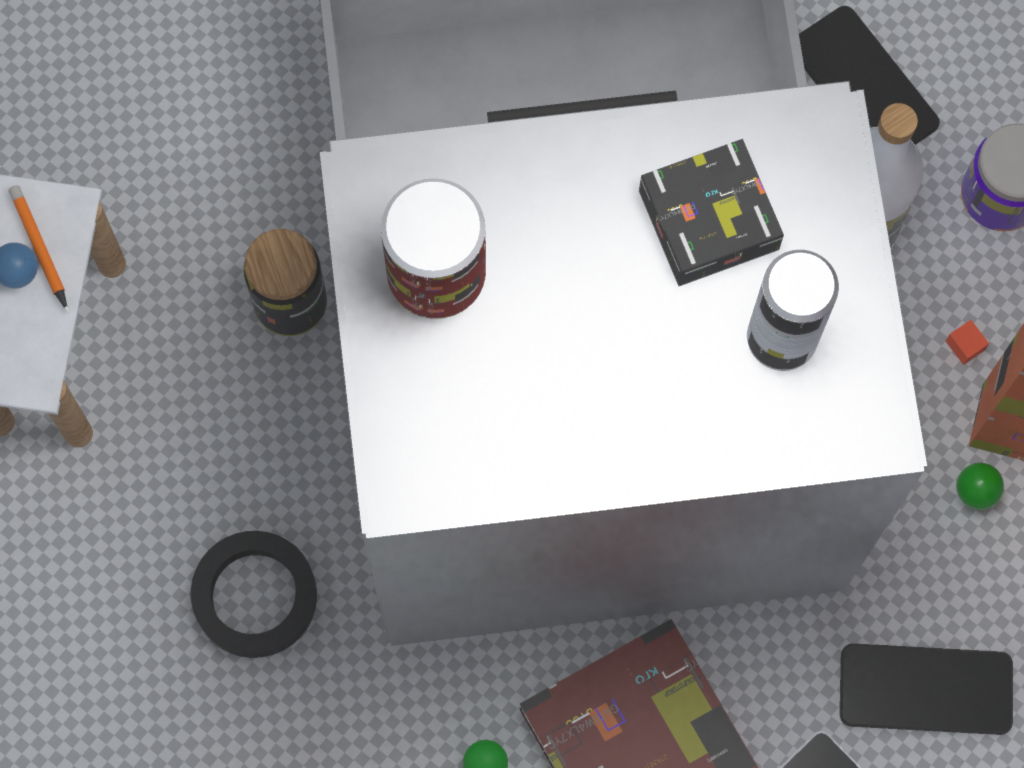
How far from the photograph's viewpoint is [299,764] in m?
2.359

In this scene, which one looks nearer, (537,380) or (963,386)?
(537,380)

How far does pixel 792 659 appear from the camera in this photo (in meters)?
2.386

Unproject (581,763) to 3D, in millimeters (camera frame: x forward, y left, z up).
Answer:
(2327, -61, -331)

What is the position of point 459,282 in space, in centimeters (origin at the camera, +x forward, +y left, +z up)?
(190.7, 3.8, 7.3)

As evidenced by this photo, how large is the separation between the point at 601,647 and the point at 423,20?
57.9 cm

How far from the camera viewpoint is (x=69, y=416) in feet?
7.665

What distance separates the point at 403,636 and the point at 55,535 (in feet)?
1.098

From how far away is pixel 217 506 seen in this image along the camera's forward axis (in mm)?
2420

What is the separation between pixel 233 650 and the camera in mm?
2362

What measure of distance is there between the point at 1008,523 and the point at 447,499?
68.8 centimetres

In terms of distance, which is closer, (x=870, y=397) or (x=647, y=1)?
(x=870, y=397)

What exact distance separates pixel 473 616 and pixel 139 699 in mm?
318

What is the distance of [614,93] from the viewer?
2355 millimetres

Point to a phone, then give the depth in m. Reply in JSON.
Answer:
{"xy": [864, 66], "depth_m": 2.527}

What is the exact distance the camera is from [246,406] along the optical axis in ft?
8.022

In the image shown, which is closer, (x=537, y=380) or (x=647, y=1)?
(x=537, y=380)

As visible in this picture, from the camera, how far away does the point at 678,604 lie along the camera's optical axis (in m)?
2.365
